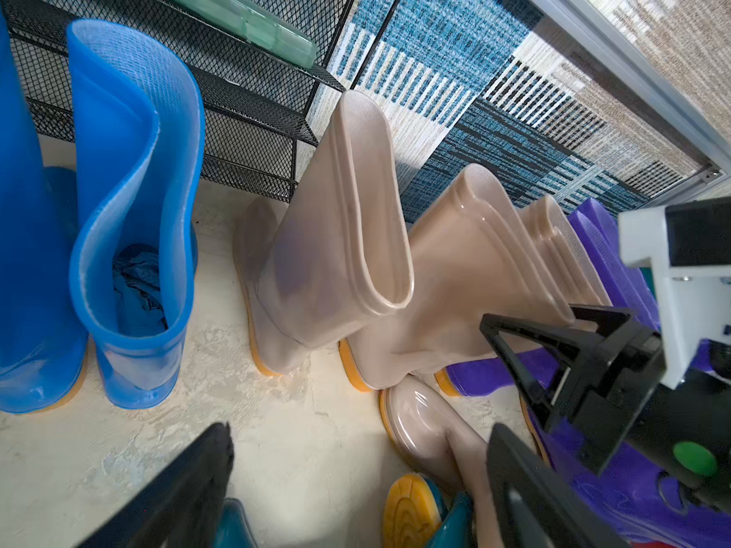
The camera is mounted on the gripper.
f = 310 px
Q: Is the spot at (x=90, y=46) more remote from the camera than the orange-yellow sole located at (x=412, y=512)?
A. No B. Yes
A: A. No
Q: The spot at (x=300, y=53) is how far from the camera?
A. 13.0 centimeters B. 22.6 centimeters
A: B. 22.6 centimeters
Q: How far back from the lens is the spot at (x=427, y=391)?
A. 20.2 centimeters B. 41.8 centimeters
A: B. 41.8 centimeters
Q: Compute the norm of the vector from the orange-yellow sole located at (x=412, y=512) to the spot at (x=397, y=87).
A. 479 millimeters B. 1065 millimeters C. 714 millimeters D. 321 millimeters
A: A. 479 millimeters
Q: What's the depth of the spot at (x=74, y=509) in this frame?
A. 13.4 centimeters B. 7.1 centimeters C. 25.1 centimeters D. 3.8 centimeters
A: C. 25.1 centimeters
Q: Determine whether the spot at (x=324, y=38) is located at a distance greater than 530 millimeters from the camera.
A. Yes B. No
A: B. No
